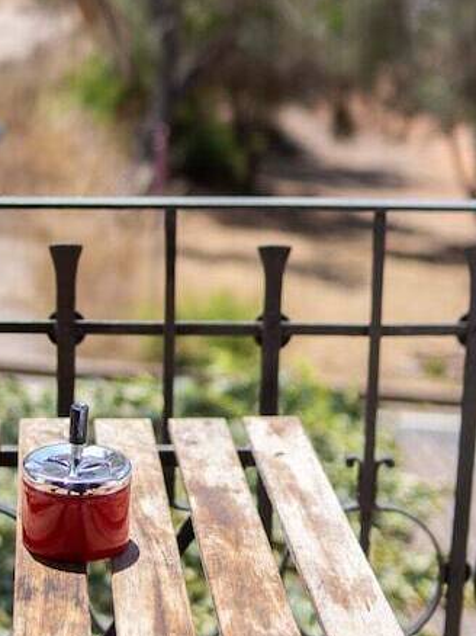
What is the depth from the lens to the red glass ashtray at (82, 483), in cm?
180.9
